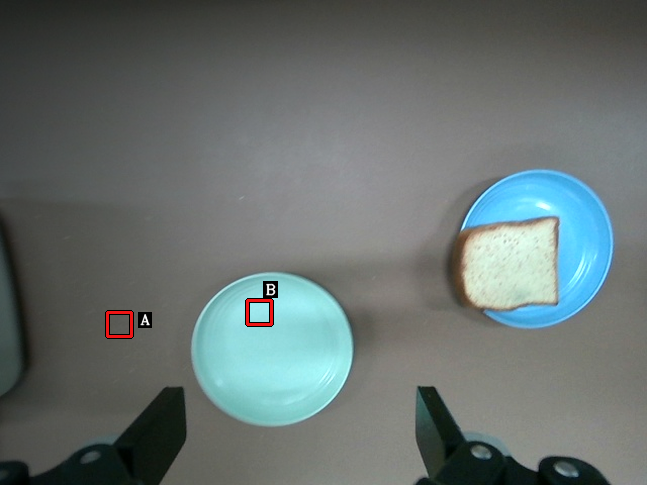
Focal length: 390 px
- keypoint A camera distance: 0.504 m
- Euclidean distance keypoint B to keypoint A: 0.183 m
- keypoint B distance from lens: 0.501 m
